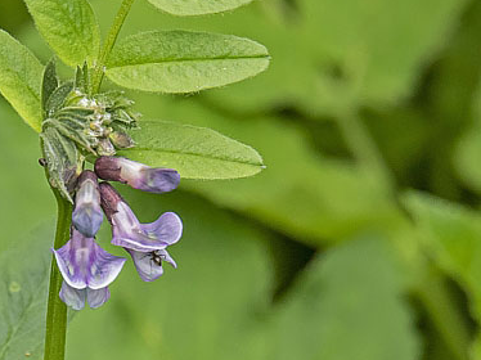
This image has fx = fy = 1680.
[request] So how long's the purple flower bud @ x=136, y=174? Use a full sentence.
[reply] The maximum extent of the purple flower bud @ x=136, y=174 is roughly 1.2 centimeters.
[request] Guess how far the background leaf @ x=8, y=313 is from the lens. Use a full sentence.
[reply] From the viewpoint of this photo, the background leaf @ x=8, y=313 is 28.1 centimeters away.
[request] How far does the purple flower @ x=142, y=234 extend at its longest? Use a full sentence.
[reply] Measured along its longest side, the purple flower @ x=142, y=234 is about 1.5 centimeters.
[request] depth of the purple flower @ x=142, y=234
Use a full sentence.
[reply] The range from the camera to the purple flower @ x=142, y=234 is 24.0 centimeters.
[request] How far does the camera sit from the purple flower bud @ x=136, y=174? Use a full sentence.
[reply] The distance between the lens and the purple flower bud @ x=136, y=174 is 23.9 centimeters.
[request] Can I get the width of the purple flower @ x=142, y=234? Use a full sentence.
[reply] In reality, the purple flower @ x=142, y=234 is 0.9 centimeters wide.
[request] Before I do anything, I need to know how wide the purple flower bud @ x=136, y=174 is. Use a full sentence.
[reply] From the image, the width of the purple flower bud @ x=136, y=174 is estimated at 0.4 centimeters.
